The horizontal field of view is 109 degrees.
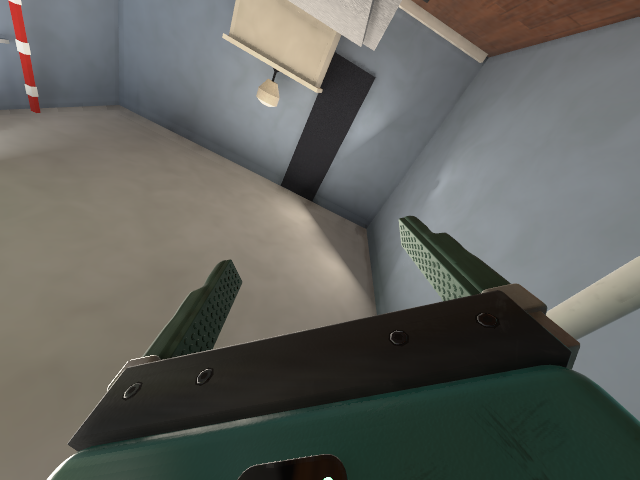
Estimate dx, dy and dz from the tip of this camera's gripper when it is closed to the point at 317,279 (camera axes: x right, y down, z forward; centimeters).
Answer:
(-2.4, 40.9, 228.0)

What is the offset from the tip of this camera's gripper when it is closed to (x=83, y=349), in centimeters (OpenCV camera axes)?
(-122.6, 56.1, 104.5)

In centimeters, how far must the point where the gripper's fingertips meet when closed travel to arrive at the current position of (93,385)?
161.6

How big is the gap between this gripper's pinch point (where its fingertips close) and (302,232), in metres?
2.851

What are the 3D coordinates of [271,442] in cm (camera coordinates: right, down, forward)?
(-0.9, 3.7, 4.2)

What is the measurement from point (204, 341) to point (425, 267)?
0.111 m

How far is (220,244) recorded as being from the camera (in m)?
2.186

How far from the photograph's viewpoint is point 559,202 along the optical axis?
123.1 centimetres

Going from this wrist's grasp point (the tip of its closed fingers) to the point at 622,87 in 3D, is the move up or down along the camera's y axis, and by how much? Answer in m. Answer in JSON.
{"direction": "up", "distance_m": 0.798}

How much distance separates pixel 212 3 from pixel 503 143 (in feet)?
11.292

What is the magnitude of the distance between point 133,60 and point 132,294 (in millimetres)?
3373

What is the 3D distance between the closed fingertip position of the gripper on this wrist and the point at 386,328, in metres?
0.097

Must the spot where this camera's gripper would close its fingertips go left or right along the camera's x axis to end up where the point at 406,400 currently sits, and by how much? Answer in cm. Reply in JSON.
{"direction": "right", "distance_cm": 1.9}

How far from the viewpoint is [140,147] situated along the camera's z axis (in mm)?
2794

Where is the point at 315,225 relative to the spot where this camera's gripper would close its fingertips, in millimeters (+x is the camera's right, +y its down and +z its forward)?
(-62, -215, 3134)

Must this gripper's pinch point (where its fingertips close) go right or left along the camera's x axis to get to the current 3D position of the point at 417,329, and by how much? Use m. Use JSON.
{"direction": "right", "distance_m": 0.026}

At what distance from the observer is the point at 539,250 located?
1.218 meters

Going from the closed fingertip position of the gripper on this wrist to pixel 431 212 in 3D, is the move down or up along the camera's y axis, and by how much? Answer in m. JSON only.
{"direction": "up", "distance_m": 0.286}

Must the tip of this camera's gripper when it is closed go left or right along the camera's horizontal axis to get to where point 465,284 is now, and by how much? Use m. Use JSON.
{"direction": "right", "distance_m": 0.055}

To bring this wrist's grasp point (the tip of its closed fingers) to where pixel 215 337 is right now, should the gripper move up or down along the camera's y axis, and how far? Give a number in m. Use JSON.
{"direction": "down", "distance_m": 0.041}
